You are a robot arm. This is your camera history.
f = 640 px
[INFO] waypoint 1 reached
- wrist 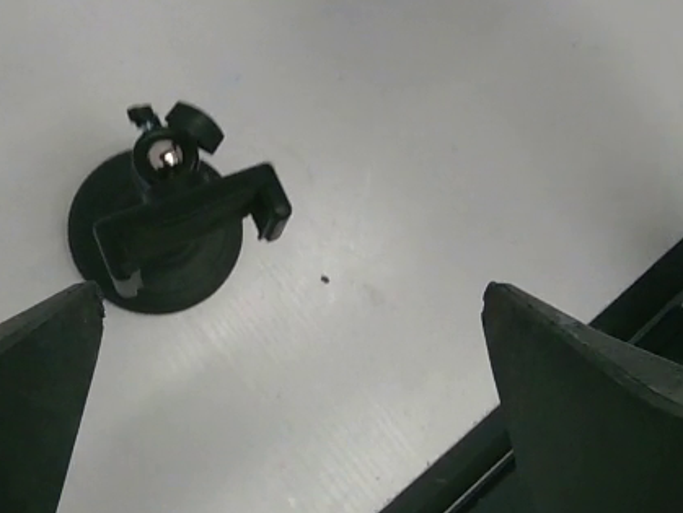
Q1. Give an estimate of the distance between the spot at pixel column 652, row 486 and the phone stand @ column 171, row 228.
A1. Taking depth into account, the spot at pixel column 652, row 486 and the phone stand @ column 171, row 228 are 197 mm apart.

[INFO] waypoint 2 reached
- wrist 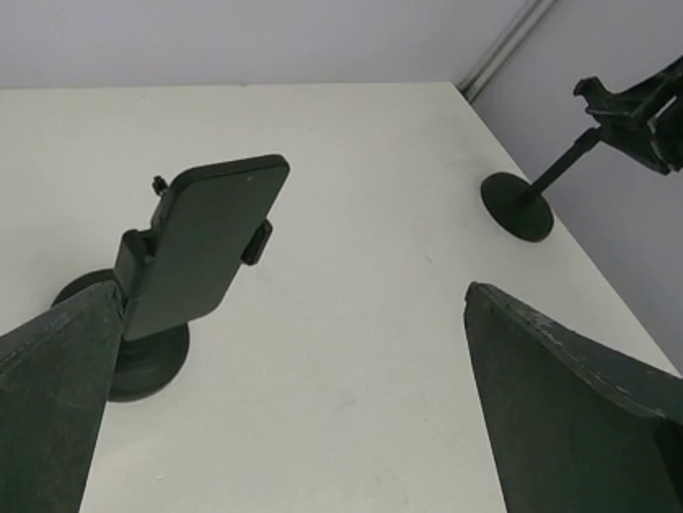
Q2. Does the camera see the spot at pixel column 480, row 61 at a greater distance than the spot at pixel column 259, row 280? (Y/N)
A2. Y

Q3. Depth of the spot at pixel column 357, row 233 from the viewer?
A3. The spot at pixel column 357, row 233 is at a depth of 709 mm.

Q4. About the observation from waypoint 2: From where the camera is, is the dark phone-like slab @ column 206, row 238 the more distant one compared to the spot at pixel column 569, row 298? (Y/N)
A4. N

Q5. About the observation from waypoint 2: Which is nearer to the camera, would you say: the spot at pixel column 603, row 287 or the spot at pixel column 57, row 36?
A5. Of the spot at pixel column 603, row 287 and the spot at pixel column 57, row 36, the camera is closer to the spot at pixel column 57, row 36.

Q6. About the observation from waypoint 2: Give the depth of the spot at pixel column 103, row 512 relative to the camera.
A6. The spot at pixel column 103, row 512 is at a depth of 427 mm.

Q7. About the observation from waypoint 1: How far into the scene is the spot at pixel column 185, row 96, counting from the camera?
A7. The spot at pixel column 185, row 96 lies at roughly 439 mm from the camera.

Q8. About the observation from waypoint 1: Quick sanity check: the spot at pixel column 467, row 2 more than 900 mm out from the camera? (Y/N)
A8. N

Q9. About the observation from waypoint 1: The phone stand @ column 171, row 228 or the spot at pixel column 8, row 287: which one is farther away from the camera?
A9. Given the phone stand @ column 171, row 228 and the spot at pixel column 8, row 287, the farther one from the lens is the spot at pixel column 8, row 287.

